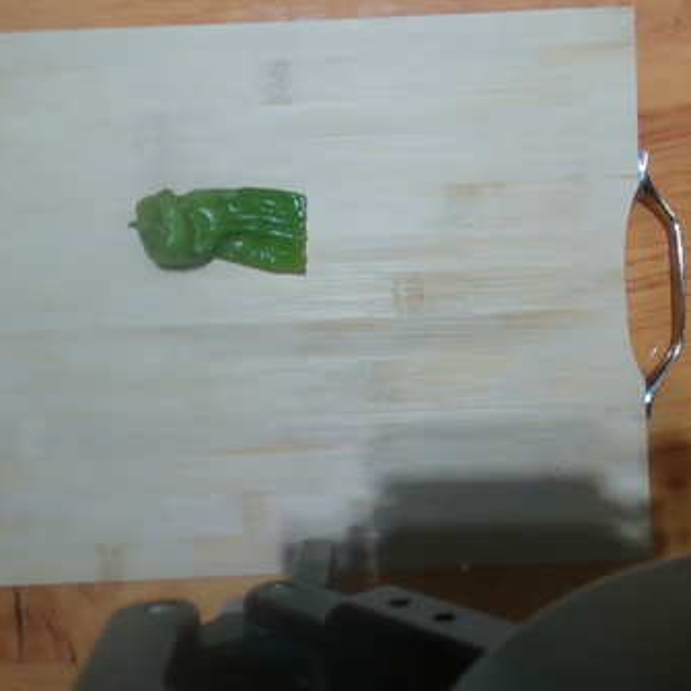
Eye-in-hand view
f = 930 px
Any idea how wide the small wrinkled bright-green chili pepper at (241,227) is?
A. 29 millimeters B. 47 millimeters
A
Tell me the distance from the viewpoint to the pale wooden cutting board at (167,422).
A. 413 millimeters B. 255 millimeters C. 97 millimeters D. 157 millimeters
A
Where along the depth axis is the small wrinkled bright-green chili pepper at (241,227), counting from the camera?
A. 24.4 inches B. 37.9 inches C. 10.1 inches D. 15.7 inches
D
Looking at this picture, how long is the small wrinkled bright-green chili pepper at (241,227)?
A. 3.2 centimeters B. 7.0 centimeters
B
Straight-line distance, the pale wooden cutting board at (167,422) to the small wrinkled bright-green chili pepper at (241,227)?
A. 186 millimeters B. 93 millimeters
B
